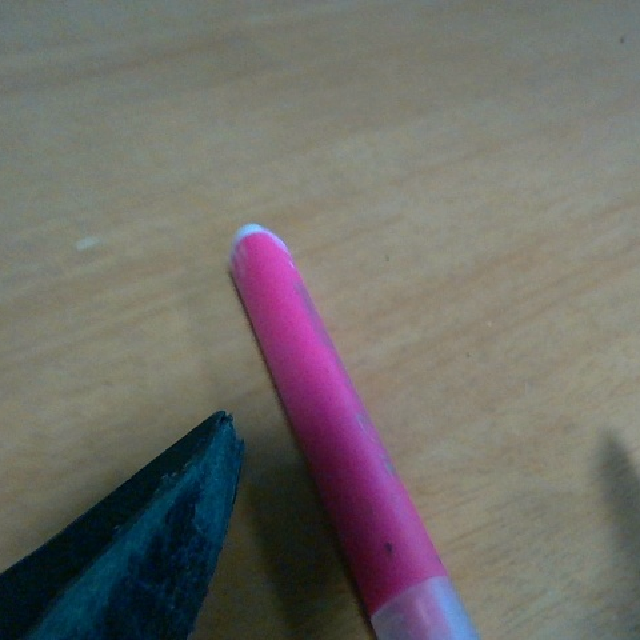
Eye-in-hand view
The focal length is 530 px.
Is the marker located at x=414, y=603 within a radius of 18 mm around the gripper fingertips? No.
